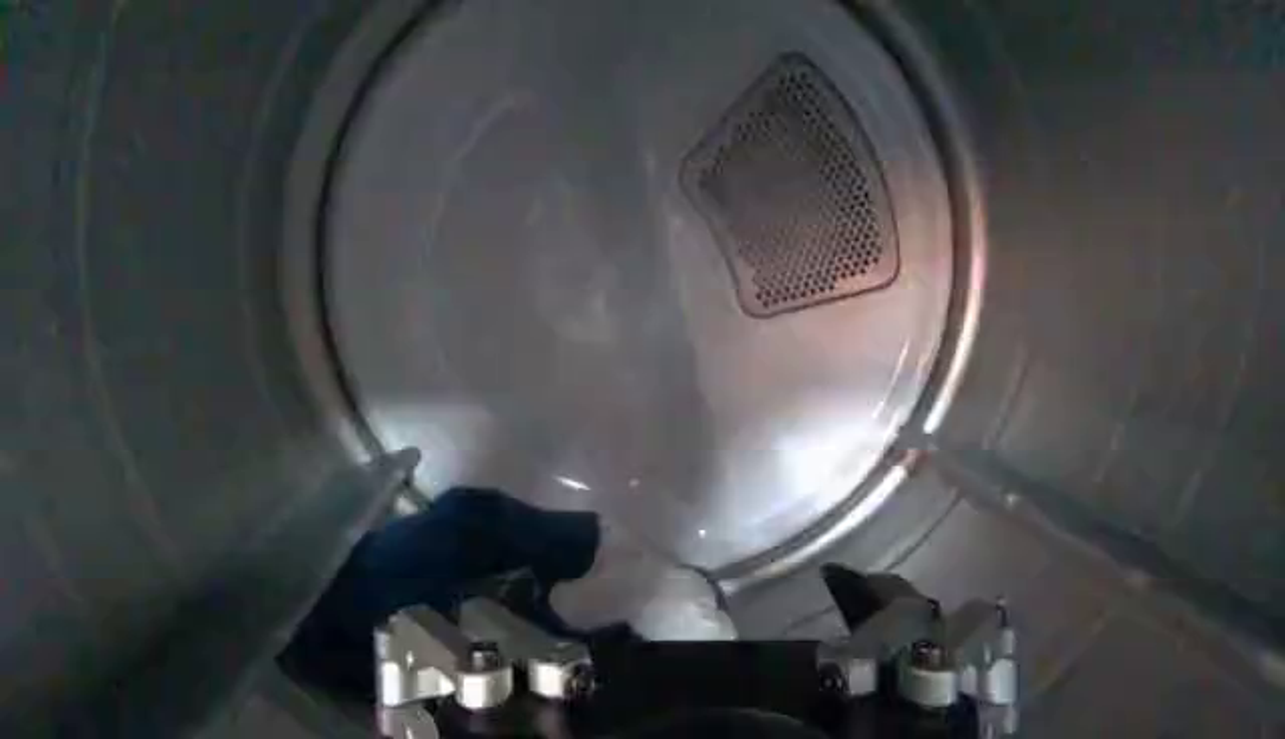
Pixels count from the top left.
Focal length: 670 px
Edge to edge, the perforated vent at (794, 193) spans 1.3 centimetres.
The z-distance from the camera to the steel drum at (603, 302) is 5.1 centimetres.
